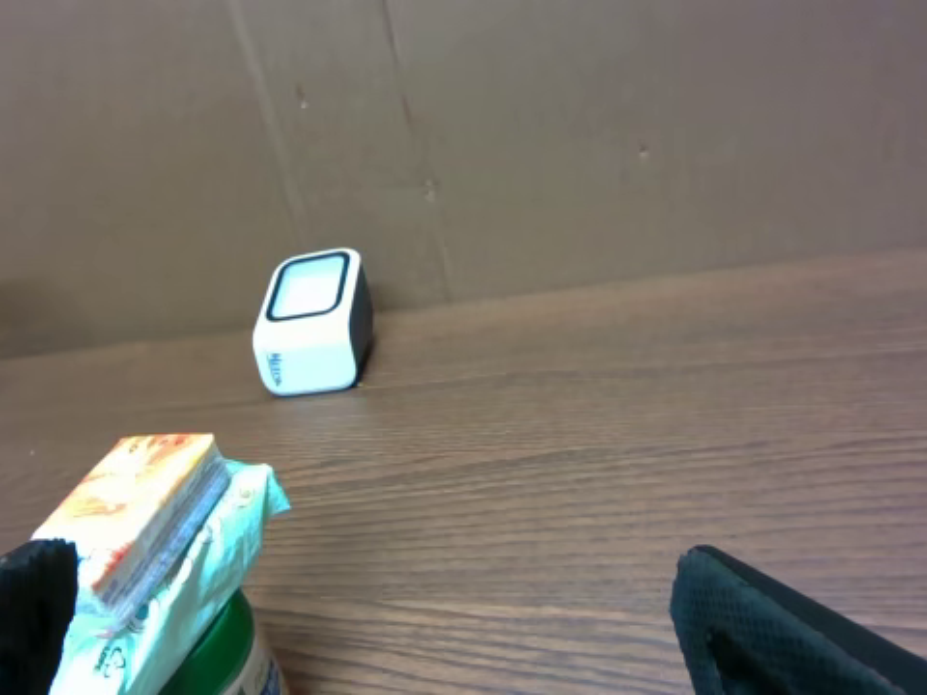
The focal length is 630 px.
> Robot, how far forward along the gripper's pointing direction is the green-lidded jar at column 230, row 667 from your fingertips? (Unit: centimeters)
8.9 cm
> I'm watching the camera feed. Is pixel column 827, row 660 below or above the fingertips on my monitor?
below
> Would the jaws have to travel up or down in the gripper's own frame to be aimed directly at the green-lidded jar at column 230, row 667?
down
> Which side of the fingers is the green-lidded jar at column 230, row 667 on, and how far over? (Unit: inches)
left 2.2 in
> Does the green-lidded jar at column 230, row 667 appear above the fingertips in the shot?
no
